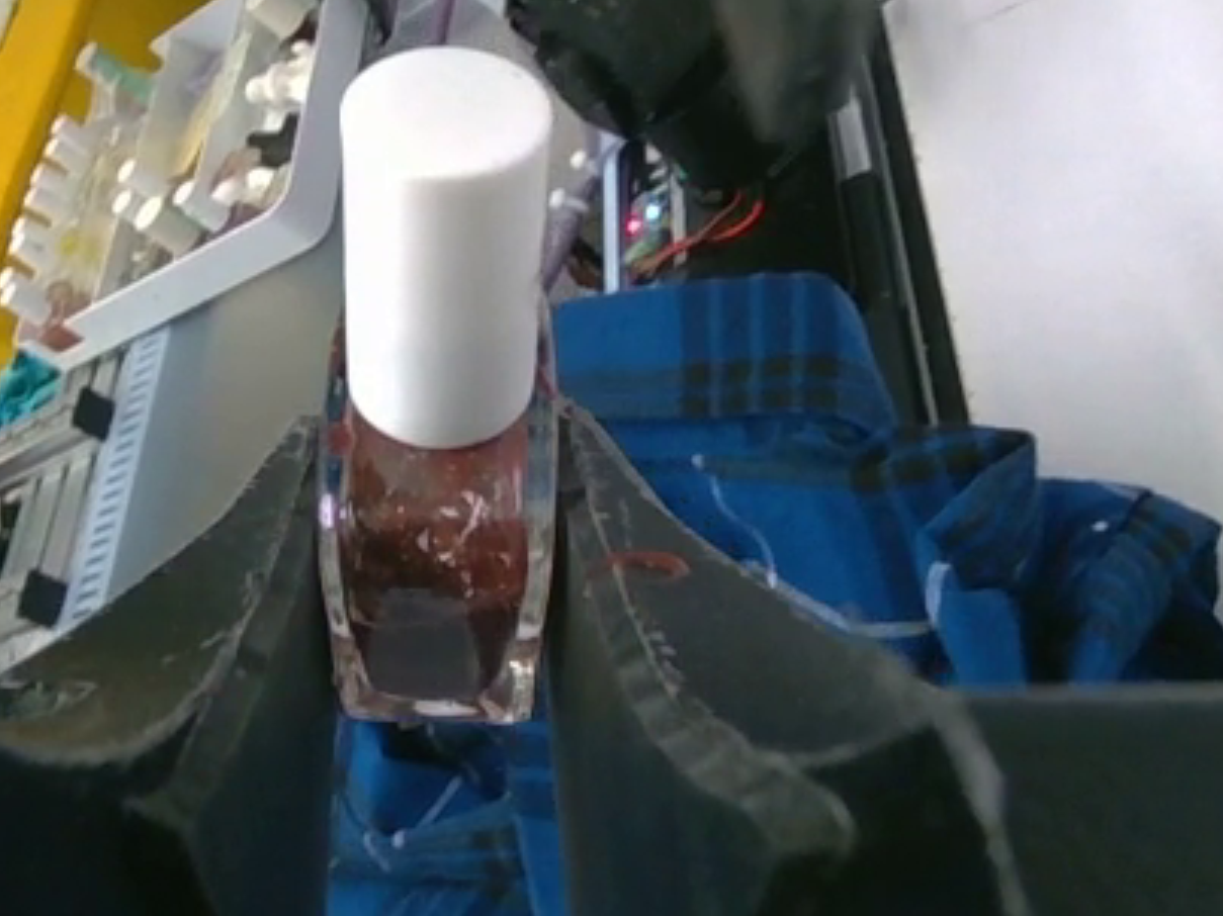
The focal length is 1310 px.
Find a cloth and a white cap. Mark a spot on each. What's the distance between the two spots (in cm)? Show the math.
Cloth: at (1012, 577), depth ~ 27.0 cm
White cap: at (447, 110), depth ~ 9.4 cm
Gap across the image ~ 13.7 cm
Depth gap = 27.0 - 9.4 = 17.6 cm
Distance = sqrt(gap across the image**2 + depth gap**2) = sqrt(13.7**2 + 17.6**2) = 22.3 cm
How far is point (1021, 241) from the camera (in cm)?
44.4
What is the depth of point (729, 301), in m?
0.311
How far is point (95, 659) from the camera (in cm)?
7.7
